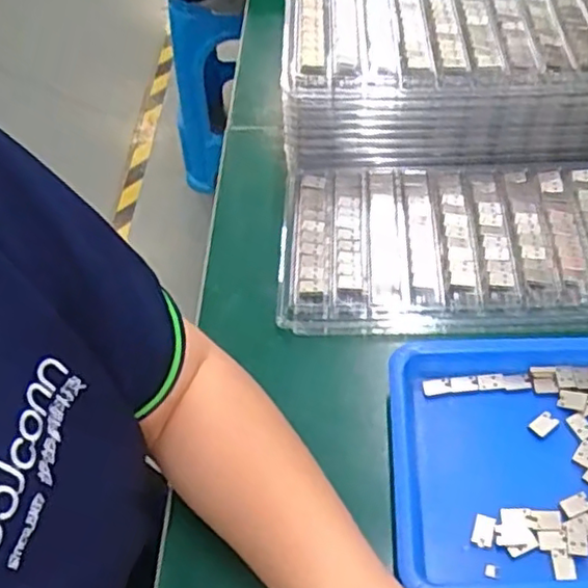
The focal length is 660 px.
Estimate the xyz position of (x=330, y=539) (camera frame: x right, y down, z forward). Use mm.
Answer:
(19, 120, 310)

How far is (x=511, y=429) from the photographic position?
0.41 m

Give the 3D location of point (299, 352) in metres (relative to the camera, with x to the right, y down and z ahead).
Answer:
(0.007, 0.045, 0.485)

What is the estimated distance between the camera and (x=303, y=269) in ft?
1.65

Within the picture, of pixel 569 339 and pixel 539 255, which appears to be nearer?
pixel 569 339

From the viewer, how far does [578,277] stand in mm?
474

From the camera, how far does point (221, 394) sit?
37.5 centimetres

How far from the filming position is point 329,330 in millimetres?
486

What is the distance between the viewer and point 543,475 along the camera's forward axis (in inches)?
15.18

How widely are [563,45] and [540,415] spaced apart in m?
0.33

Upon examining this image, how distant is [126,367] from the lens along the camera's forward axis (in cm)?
31.5

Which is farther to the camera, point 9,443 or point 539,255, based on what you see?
point 539,255

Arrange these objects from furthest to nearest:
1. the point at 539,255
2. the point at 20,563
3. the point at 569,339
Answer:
the point at 539,255
the point at 569,339
the point at 20,563

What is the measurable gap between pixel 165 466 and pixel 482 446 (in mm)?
194

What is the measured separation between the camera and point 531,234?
506 mm

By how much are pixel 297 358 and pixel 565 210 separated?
0.25m

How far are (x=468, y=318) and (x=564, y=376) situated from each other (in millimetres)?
81

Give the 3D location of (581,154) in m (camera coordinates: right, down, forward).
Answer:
(0.247, -0.118, 0.552)

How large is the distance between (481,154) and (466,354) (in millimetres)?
208

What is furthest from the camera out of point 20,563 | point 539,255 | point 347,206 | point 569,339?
point 347,206

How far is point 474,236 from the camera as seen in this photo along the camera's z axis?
517 millimetres

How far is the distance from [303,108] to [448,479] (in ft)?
1.05
